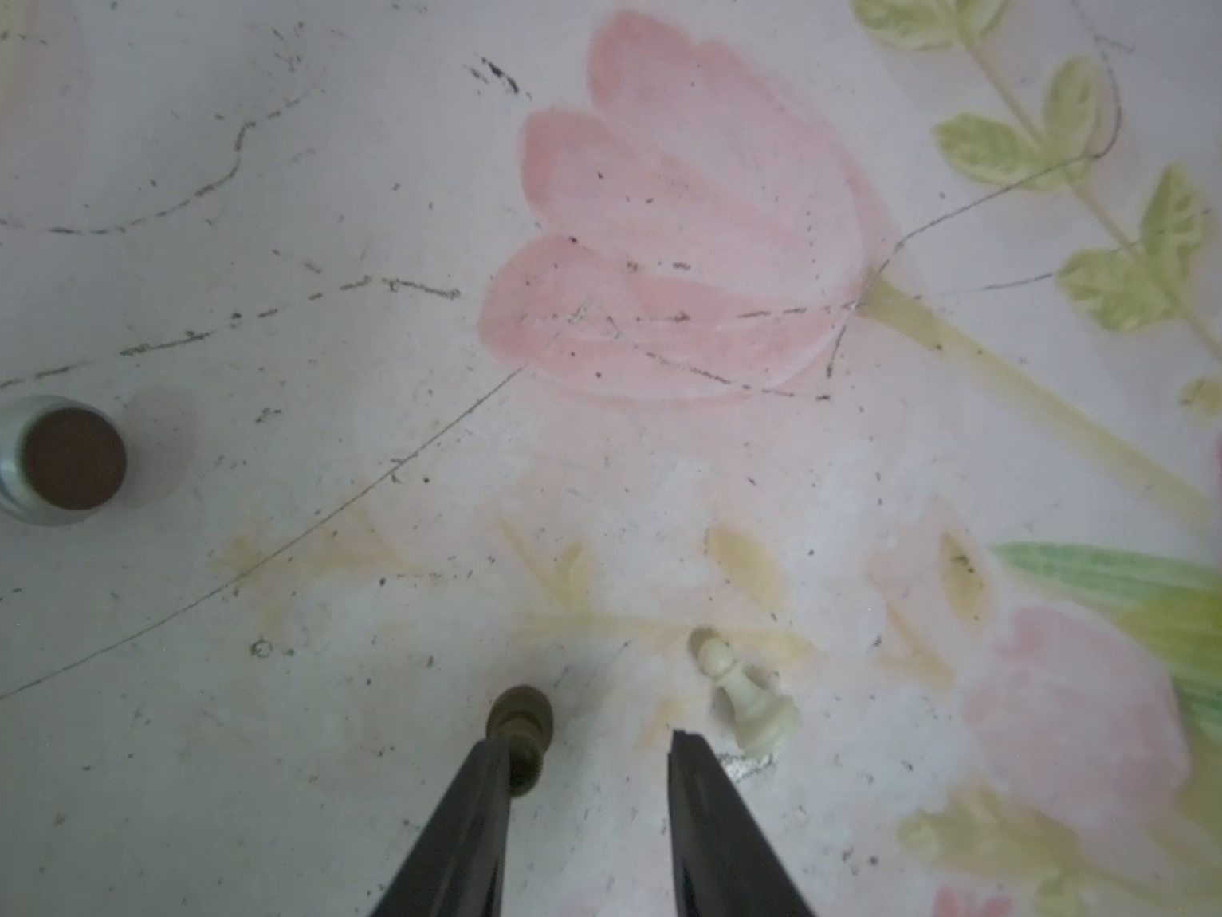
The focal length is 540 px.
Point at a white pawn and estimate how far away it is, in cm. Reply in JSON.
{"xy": [768, 719], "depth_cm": 12.9}
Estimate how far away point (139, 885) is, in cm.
11.7
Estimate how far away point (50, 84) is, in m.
0.134
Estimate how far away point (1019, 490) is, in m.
0.142
